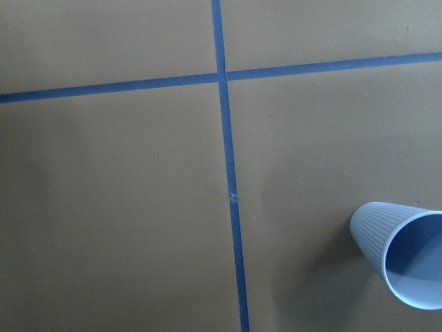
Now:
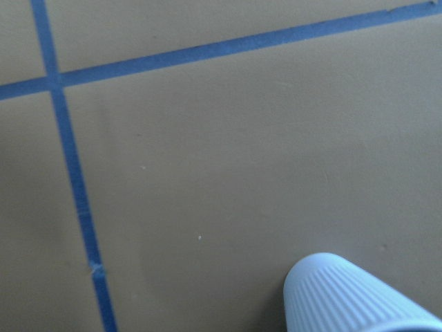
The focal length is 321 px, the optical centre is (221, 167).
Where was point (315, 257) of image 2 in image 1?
[373, 203]
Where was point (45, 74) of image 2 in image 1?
[216, 71]
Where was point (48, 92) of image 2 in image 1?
[217, 83]
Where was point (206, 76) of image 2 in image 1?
[316, 82]
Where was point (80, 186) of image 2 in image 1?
[229, 143]
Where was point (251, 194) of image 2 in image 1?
[336, 160]
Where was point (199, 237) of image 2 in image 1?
[300, 184]
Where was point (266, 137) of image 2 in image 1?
[350, 125]
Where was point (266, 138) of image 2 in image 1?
[349, 125]
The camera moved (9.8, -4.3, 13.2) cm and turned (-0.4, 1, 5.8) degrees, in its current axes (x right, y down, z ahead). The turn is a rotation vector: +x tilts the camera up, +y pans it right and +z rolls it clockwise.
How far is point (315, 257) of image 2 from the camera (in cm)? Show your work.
Match in image 1: (373, 203)
Lens distortion: small
With the camera's turn undone = (373, 203) rotated by (0.4, -1, -5.8) degrees = (369, 185)
Parallax in y = 185 - 257 = -72 px
Pixels from centre = 185 - 167 = 18 px
Depth = (focal length * move down - pixels from centre * move ahead) / parallax = (321 * (-4.3) - 18 * 13.2) / (-72) = (-1380.3 - 237.6) / (-72) = -1617.9 / (-72) = 22.5 cm
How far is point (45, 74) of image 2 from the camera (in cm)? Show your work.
Match in image 1: (216, 71)
Lens distortion: small
With the camera's turn undone = (216, 71) rotated by (0.4, -1, -5.8) degrees = (201, 70)
Parallax in x = 201 - 45 = 156 px
Pixels from centre = 201 - 221 = -20 px
Depth = (focal length * move right - pixels from centre * move ahead) / parallax = (321 * 9.8 - (-20) * 13.2) / 156 = (3145.8 - (-264)) / 156 = 3409.8 / 156 = 21.9 cm
